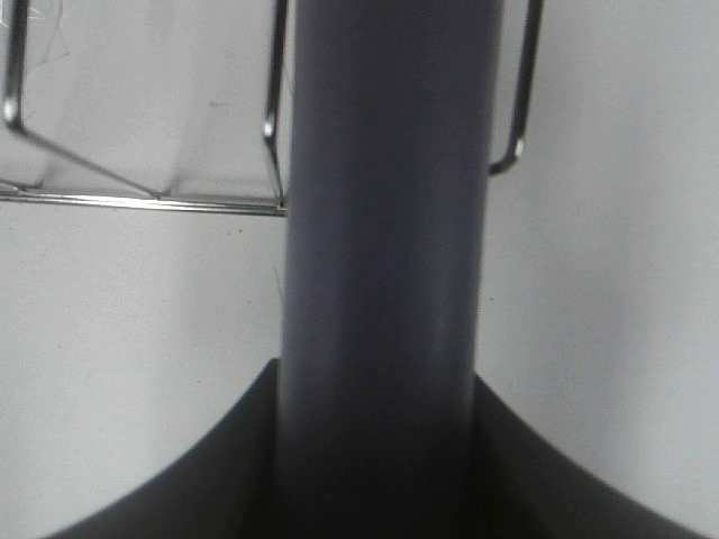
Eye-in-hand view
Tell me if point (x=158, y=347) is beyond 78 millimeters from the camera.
Yep.

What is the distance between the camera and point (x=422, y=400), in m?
Approx. 0.096 meters.

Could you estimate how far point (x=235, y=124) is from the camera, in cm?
Approx. 19.2 centimeters.

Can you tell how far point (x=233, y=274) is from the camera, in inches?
Approx. 7.7 inches.

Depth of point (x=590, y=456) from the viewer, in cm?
Approx. 21.6 centimeters.

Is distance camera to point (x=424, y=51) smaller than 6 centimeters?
Nope.

